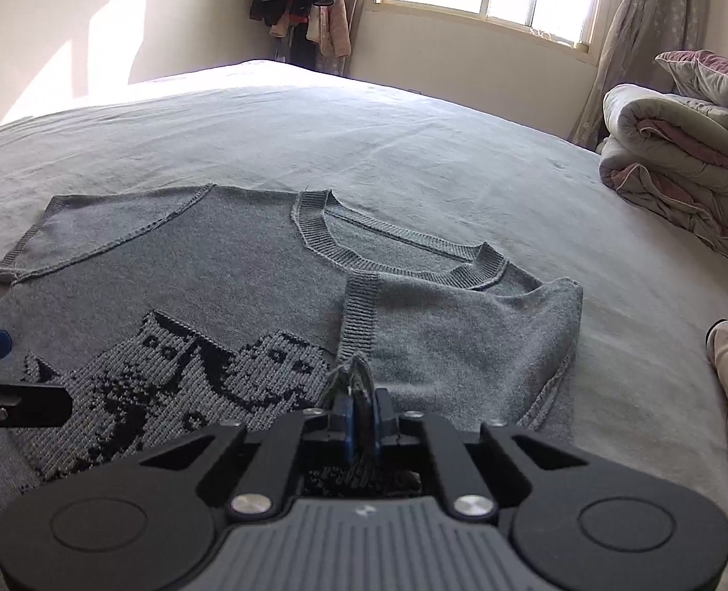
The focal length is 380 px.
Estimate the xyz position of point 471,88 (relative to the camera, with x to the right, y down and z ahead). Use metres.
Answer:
(0.631, -1.218, 1.926)

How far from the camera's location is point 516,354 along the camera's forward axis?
0.21 metres

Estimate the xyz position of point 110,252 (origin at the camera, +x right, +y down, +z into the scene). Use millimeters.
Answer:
(-188, -33, 235)

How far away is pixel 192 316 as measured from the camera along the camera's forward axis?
0.662 feet

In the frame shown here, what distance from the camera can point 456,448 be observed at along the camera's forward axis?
0.250 ft

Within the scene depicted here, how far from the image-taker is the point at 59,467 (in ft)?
0.37

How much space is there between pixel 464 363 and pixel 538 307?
0.08 m

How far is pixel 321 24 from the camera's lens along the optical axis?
1.84m

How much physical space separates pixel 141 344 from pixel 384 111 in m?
0.78

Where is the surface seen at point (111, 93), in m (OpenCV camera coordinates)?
(-0.722, -0.584, 0.796)

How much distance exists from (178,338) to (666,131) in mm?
880

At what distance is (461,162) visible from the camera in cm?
54.7

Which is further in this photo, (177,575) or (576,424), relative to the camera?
(576,424)

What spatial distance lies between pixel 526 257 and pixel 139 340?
0.32 m

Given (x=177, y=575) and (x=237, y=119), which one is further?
(x=237, y=119)

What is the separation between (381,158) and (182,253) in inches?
12.67

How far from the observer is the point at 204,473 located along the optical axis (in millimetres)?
61

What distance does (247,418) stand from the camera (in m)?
0.16

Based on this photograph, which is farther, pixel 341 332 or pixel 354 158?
pixel 354 158

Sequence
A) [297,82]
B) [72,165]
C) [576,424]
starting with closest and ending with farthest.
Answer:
1. [576,424]
2. [72,165]
3. [297,82]

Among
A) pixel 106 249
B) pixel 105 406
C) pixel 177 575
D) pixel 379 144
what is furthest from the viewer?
pixel 379 144

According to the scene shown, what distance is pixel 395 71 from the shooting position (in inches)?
80.51

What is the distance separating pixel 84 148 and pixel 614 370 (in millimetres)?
695
